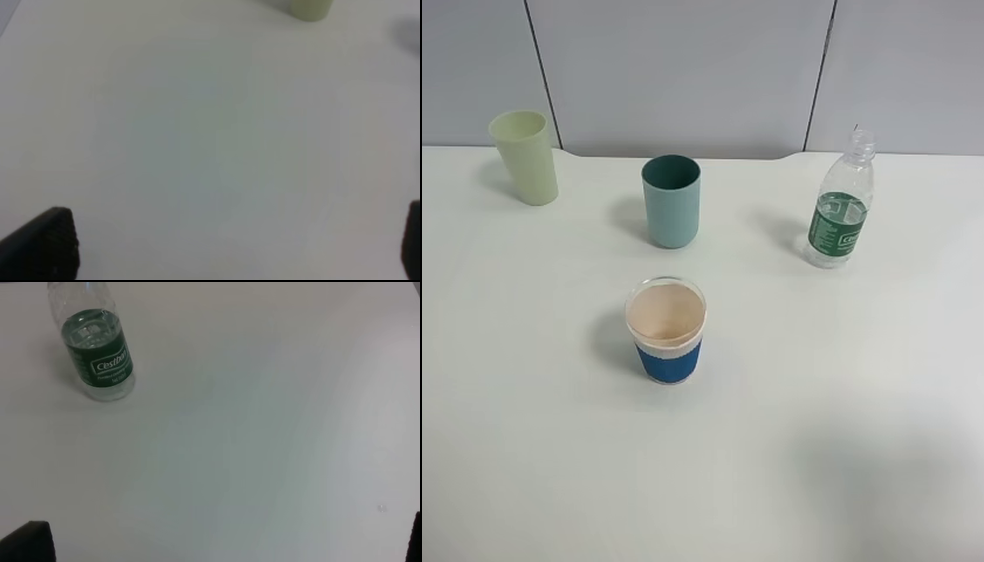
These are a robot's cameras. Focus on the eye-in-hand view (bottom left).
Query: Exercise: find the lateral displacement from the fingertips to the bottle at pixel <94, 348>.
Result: 0.125 meters to the left
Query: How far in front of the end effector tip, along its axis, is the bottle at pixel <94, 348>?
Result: 0.314 meters
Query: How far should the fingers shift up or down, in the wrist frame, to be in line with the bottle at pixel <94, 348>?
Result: 0.011 meters up
